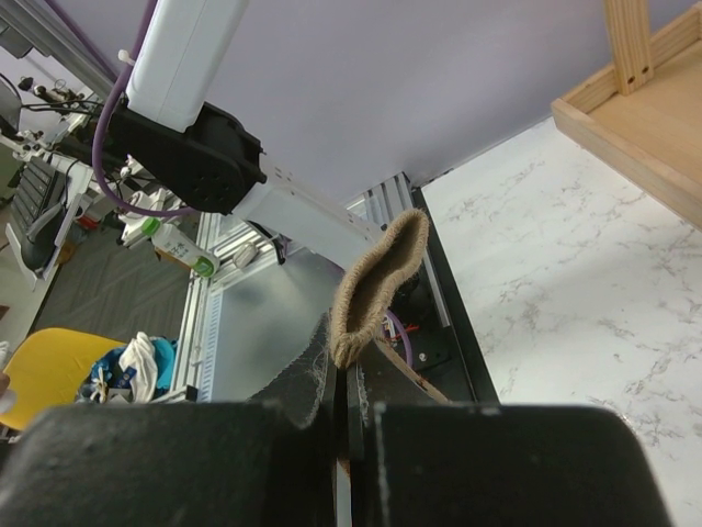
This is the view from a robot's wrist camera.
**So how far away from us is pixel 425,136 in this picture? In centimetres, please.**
79.4 cm

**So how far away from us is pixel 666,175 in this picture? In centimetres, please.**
49.6 cm

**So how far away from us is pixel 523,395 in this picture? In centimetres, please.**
50.3 cm

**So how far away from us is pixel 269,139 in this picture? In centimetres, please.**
77.2 cm

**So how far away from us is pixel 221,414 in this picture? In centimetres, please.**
3.4 cm

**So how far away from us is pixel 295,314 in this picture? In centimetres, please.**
79.4 cm

